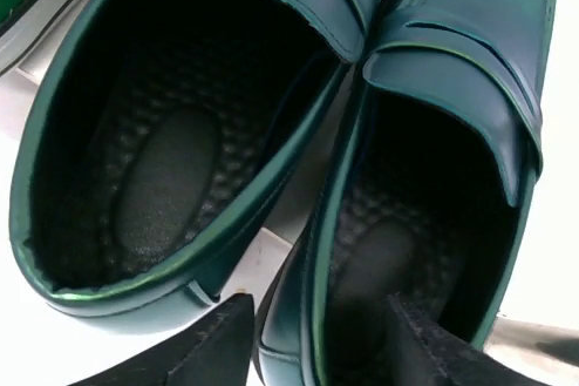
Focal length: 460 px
Quick one: tapping the glossy dark green loafer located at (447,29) to move it nearer the flip-flop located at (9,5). left or right side, as seen in the image?
Right.

If the glossy dark green loafer started tipping sideways toward the flip-flop, which side of the glossy dark green loafer, left or right as the camera sees it, would need a brace?
Left.

